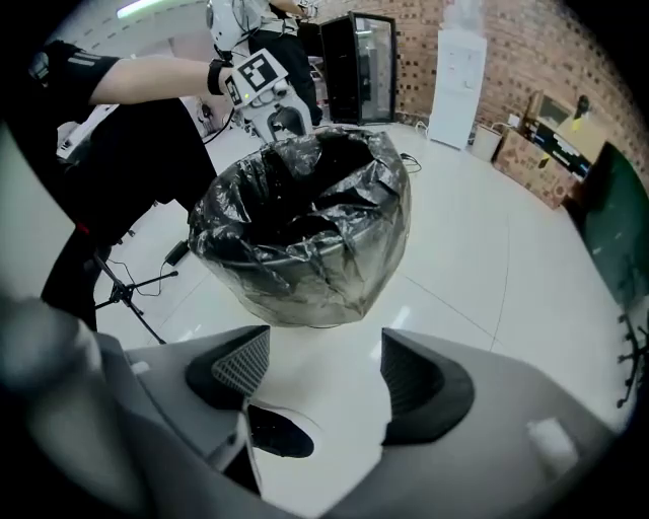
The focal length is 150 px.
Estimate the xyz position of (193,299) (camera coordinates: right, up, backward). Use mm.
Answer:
(-450, -153, -420)

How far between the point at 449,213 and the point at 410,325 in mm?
451

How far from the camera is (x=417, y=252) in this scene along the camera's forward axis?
1.347ft

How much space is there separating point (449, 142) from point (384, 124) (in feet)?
2.246

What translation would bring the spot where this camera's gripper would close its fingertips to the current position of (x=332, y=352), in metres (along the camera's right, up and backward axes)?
(0.024, -0.166, -0.204)

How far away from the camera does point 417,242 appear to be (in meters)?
0.428

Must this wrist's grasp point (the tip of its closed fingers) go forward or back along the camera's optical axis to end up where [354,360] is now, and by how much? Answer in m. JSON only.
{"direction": "forward", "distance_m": 0.188}

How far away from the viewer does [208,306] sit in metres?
0.400

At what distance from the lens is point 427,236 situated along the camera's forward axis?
0.434 metres

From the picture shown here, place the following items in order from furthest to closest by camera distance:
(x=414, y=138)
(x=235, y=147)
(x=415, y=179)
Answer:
1. (x=235, y=147)
2. (x=414, y=138)
3. (x=415, y=179)

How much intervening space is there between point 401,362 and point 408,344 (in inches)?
0.44

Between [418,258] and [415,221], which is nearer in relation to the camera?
[418,258]

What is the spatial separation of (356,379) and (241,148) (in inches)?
77.10

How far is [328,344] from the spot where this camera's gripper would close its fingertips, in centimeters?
26.4

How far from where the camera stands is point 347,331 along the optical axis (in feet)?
1.088

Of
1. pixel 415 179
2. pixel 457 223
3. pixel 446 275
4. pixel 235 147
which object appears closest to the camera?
pixel 446 275

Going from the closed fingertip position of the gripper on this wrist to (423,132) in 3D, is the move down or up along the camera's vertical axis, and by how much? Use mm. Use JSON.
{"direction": "up", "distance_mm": 1118}

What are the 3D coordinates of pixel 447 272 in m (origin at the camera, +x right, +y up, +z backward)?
(0.347, -0.049, -0.363)

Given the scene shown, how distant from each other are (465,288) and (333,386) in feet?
1.381

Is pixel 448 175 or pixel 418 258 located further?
pixel 448 175

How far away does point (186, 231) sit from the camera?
2.111 ft

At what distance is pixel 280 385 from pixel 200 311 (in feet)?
1.104

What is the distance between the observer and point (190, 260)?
0.522 metres

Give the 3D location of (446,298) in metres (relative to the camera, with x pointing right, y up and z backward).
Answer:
(0.316, -0.113, -0.327)

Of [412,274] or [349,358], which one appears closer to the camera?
[349,358]

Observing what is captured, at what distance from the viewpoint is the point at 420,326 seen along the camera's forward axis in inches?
12.10

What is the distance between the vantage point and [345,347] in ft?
1.027
